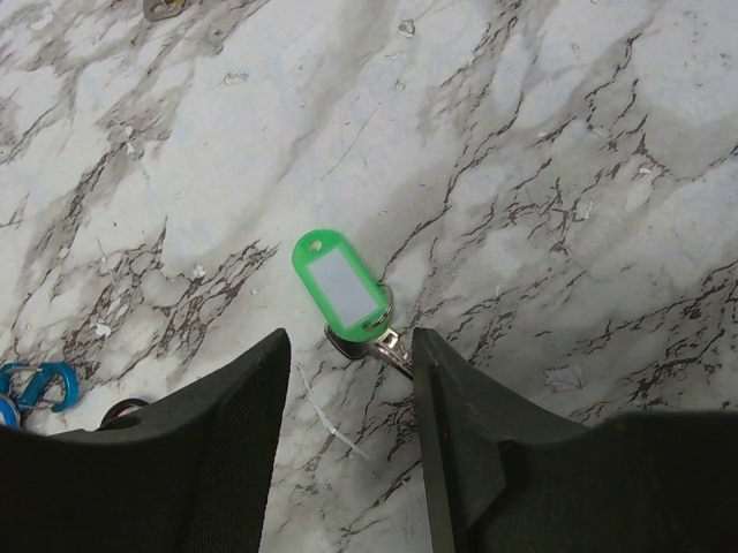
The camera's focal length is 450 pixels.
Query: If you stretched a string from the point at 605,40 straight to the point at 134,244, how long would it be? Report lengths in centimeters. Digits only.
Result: 20.7
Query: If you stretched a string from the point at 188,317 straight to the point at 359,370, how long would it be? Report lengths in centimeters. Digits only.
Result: 7.9
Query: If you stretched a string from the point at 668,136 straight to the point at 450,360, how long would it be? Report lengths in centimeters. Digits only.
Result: 10.9
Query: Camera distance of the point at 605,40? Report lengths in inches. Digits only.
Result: 6.2
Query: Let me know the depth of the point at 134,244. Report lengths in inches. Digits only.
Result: 8.0
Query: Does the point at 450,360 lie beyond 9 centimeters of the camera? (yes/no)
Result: yes
